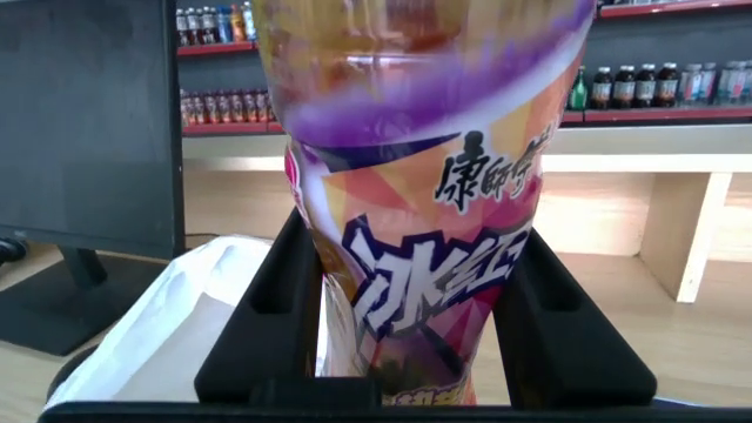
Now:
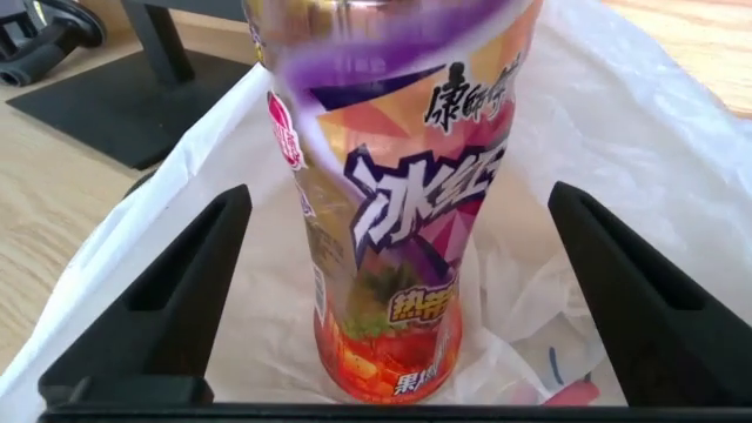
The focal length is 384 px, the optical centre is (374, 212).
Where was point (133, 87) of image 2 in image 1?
[56, 293]
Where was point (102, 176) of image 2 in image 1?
[33, 362]
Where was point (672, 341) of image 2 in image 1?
on the gripper
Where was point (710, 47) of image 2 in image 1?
hidden
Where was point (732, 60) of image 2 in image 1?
hidden
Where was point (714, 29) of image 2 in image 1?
hidden
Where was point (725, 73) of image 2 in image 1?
hidden
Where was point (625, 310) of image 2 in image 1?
on the gripper
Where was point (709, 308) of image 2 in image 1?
on the gripper
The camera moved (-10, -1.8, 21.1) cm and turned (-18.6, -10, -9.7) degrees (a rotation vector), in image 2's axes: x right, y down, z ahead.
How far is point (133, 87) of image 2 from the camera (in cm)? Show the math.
Same point in image 1: (56, 293)
Lens distortion: small
With the camera's turn undone = (56, 293) rotated by (18.6, 10, 9.7) degrees = (156, 122)
Shift in y = 122 - 87 = 35 px
Pixels from centre = 122 - 212 = -90 px
Depth = (focal length * move down - pixels from centre * move ahead) / shift = (384 * (-1.8) - (-90) * 21.1) / 35 = (-691.2 - (-1899)) / 35 = 1207.8 / 35 = 34.5 cm
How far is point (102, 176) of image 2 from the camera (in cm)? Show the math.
Same point in image 1: (33, 362)
Lens distortion: small
With the camera's turn undone = (33, 362) rotated by (18.6, 10, 9.7) degrees = (142, 177)
Shift in x = 142 - 102 = 40 px
Pixels from centre = 142 - 374 = -232 px
Depth = (focal length * move right - pixels from centre * move ahead) / shift = (384 * (-10) - (-232) * 21.1) / 40 = (-3840 - (-4895.2)) / 40 = 1055.2 / 40 = 26.4 cm
